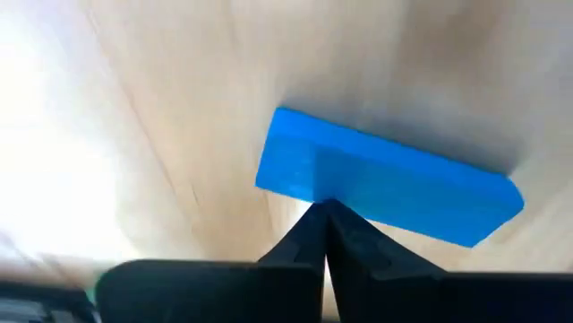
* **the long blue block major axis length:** 90 millimetres
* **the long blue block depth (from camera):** 101 millimetres
